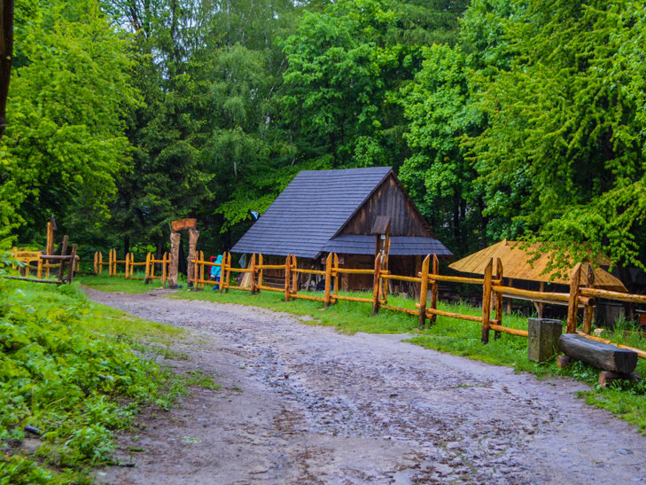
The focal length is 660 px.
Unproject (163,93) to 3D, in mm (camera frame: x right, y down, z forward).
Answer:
(-8092, -7661, 34739)

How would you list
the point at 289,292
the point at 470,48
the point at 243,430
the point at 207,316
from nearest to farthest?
the point at 243,430, the point at 207,316, the point at 289,292, the point at 470,48

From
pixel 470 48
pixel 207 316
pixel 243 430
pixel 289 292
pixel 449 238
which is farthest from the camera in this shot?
pixel 449 238

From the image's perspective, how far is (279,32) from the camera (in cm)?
3676

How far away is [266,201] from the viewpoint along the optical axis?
1428 inches

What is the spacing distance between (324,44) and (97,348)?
3078 cm

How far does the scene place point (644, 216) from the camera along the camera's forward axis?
17.0 meters

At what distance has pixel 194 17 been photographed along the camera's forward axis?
37516 millimetres

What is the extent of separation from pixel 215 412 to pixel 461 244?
29.1 m

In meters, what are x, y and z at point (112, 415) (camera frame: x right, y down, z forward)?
(-1.72, 1.42, 5.65)

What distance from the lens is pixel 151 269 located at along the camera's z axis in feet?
96.8

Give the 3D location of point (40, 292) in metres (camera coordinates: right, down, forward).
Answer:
(-5.31, 0.94, 13.16)

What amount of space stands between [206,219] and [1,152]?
865 inches

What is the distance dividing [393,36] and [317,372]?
1149 inches

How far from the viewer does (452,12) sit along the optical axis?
35627mm

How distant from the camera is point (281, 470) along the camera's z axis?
5146mm

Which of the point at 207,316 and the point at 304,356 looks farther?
the point at 207,316

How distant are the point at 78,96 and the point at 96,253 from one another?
1056 cm

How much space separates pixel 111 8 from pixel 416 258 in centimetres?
2173

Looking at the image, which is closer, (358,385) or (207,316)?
(358,385)

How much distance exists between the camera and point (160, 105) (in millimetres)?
33923

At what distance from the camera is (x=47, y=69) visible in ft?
77.6

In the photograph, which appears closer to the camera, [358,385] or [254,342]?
[358,385]
